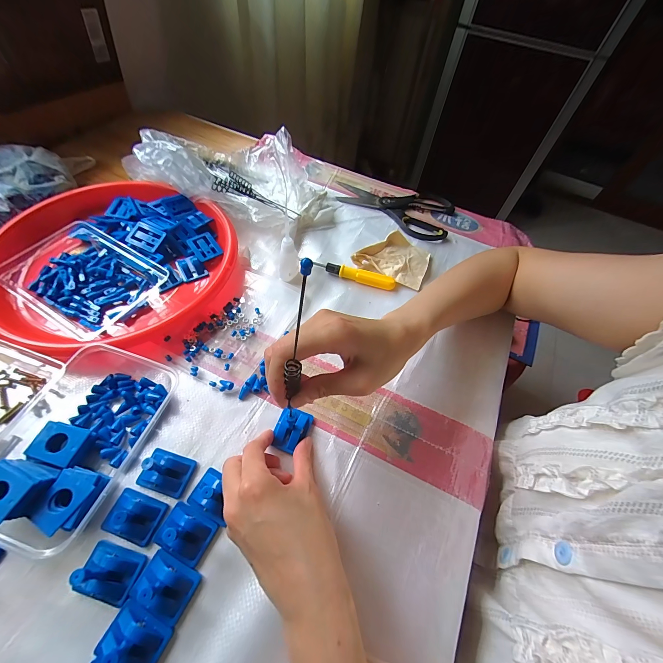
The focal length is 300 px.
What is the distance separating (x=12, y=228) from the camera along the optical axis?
41.0cm

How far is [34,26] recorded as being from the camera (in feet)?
1.62

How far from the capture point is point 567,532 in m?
0.23

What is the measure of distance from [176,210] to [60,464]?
0.36 m

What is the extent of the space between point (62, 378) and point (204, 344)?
151mm

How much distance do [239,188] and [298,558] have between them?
51.2 cm

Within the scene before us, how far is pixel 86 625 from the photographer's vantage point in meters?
0.23

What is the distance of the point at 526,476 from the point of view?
29.1 centimetres

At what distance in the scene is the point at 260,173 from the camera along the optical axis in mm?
514

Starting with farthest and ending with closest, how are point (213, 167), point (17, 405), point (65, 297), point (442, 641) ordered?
point (213, 167), point (65, 297), point (17, 405), point (442, 641)

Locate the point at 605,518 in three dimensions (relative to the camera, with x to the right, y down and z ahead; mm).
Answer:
(184, 125, 205)

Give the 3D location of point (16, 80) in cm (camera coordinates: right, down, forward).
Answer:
(-53.4, -42.5, 51.6)

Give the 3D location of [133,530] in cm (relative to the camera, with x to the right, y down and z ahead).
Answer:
(-16.8, 16.8, 25.7)

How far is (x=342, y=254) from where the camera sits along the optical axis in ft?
1.57

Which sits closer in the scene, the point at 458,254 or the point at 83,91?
the point at 458,254

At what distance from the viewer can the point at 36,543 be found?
0.773 ft

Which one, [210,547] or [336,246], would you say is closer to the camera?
[210,547]

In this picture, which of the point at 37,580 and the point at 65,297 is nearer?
the point at 37,580

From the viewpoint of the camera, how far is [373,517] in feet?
0.92

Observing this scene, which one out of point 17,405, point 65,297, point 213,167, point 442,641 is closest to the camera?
point 442,641

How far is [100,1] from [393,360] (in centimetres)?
78.5

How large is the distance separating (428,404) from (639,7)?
7.045ft

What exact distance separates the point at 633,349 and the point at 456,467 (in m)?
0.18
